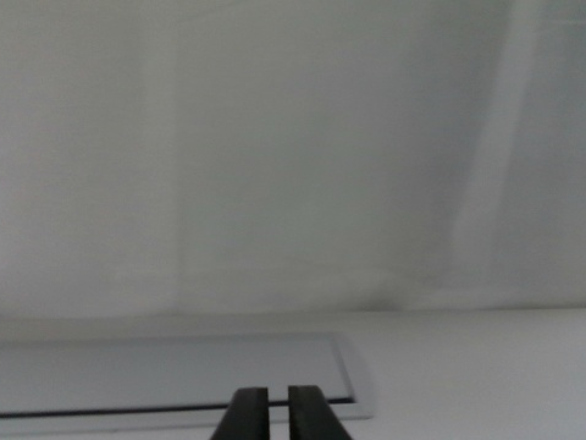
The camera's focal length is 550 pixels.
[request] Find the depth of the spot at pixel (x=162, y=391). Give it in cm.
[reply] approx. 45.3 cm
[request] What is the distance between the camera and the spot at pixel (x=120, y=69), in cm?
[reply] approx. 45.4 cm
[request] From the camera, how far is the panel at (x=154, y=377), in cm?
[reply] approx. 46.9 cm
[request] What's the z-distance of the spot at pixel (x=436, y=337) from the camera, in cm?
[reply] approx. 55.4 cm
